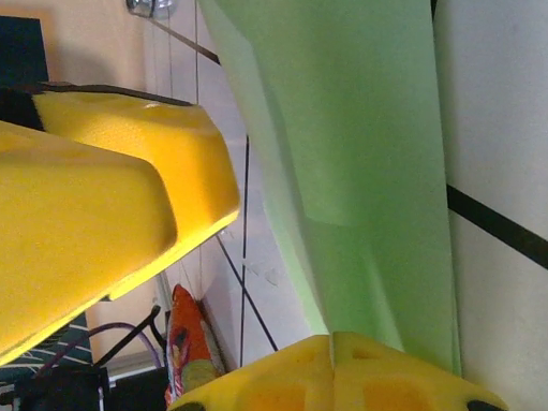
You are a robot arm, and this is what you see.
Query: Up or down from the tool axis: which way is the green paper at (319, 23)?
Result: Move up.
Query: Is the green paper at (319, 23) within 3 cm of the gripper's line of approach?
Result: No
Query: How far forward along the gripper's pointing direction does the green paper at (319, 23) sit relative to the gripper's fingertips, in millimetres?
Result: Estimated 26 mm.
